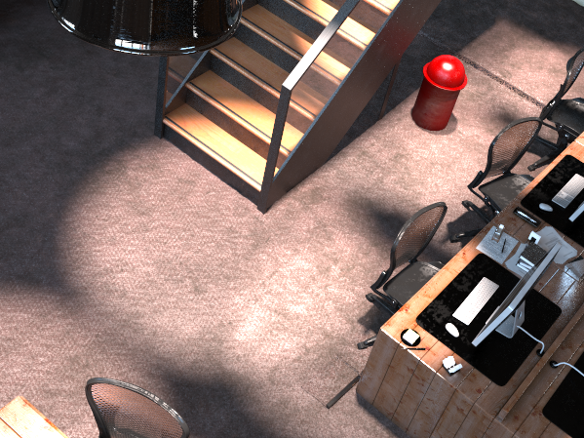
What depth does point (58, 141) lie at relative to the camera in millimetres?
7026

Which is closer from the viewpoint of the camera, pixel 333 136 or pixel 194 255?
pixel 194 255

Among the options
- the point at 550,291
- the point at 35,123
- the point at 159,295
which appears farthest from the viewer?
the point at 35,123

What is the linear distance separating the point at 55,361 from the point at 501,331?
286cm

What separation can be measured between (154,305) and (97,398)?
1547mm

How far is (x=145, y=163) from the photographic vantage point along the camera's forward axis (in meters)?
7.02

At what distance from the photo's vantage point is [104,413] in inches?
185

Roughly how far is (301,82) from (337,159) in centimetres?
145

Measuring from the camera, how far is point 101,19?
6.13 ft

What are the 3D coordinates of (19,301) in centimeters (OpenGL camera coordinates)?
(-180, -55, -599)

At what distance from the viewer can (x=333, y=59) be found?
630cm

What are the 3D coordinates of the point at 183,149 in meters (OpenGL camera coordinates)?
(-0.88, 0.57, -7.17)

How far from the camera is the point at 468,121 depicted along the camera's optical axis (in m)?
8.09

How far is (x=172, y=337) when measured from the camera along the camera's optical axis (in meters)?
5.98

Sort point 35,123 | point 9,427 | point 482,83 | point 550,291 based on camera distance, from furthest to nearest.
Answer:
point 482,83, point 35,123, point 550,291, point 9,427

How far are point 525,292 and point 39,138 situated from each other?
160 inches

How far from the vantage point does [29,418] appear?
466 centimetres

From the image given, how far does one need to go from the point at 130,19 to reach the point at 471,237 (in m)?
5.55

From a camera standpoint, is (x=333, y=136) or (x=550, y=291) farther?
(x=333, y=136)

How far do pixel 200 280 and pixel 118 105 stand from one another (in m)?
1.95

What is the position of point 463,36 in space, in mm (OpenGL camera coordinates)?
(1828, 1946, -9036)

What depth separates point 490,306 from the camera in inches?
222

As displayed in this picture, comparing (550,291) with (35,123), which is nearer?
(550,291)
